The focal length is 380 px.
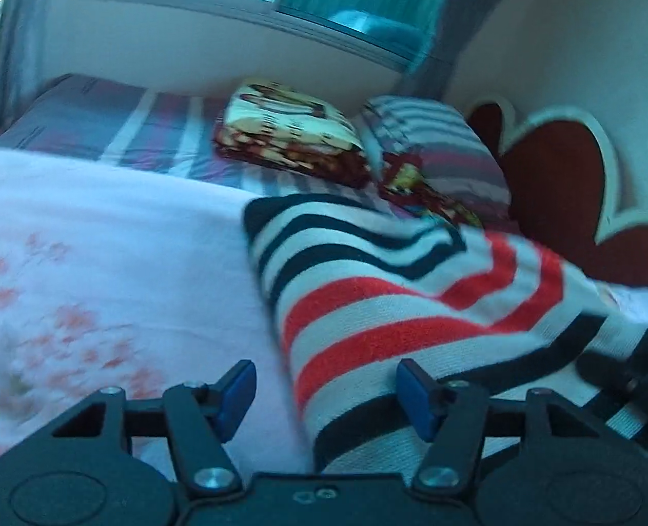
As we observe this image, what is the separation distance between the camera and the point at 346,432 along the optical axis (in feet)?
0.43

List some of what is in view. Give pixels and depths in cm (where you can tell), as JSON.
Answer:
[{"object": "pink floral bedsheet", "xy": [56, 263], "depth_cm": 20.5}, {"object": "red heart-shaped headboard", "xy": [574, 196], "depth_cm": 124.5}, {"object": "small knit sweater", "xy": [405, 309]}]

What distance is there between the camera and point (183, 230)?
285 mm

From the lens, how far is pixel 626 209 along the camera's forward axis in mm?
1067

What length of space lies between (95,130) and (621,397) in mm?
1270

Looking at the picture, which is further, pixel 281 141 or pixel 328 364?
pixel 281 141

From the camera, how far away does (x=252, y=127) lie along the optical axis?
1.07m

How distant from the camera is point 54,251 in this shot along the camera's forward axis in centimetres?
21.2

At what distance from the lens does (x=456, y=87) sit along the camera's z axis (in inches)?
68.55

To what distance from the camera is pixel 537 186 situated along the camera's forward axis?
1.42 m

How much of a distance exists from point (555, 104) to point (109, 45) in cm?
198.8

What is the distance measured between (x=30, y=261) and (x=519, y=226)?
164.8 centimetres

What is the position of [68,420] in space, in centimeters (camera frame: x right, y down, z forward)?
(-6.3, 3.8, 7.3)

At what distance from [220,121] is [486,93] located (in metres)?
1.42

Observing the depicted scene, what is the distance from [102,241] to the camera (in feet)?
0.79

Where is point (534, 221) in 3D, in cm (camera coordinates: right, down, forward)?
(87.5, -18.0, 141.1)

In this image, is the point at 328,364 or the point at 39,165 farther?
the point at 39,165

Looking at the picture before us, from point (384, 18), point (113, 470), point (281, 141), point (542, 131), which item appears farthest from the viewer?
point (384, 18)
